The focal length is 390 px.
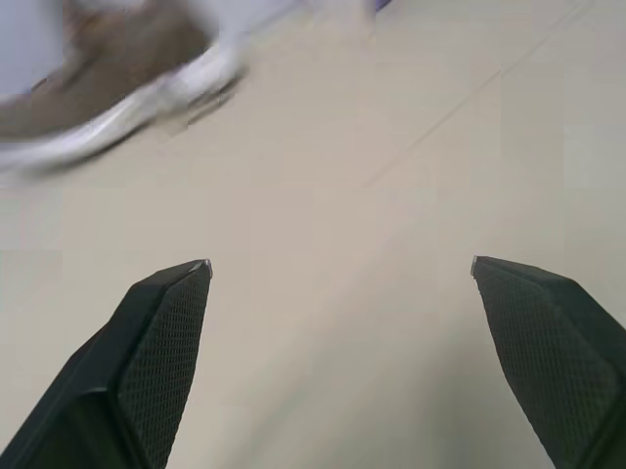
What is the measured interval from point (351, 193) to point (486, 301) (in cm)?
16.5

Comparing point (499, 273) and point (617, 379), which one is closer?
point (617, 379)

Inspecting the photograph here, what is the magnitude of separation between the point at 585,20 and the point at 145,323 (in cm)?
44.8

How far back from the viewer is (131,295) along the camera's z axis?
7.3cm

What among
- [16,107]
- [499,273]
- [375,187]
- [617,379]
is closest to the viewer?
[617,379]

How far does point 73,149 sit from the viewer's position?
14.72 inches

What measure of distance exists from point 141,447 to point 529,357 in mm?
72

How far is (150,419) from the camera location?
0.064m

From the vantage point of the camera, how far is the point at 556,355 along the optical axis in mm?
67

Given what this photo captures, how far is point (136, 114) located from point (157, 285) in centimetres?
37.3

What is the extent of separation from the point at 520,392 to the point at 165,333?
73 millimetres

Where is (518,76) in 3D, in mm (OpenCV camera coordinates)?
(166, -129, 305)

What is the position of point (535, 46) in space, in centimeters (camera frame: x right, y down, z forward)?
(19.7, -16.9, 33.4)

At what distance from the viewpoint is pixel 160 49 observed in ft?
1.257

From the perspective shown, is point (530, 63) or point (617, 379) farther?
point (530, 63)

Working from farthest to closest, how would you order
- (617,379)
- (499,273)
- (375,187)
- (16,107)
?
(16,107) → (375,187) → (499,273) → (617,379)

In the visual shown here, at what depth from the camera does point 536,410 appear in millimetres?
74

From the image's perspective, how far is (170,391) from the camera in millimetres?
72

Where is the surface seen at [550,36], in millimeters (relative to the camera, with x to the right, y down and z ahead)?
(214, -181, 341)

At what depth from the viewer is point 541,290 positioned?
72 millimetres

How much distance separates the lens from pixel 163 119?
404mm

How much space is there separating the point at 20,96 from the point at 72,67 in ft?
0.222

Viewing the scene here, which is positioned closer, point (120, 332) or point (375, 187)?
point (120, 332)
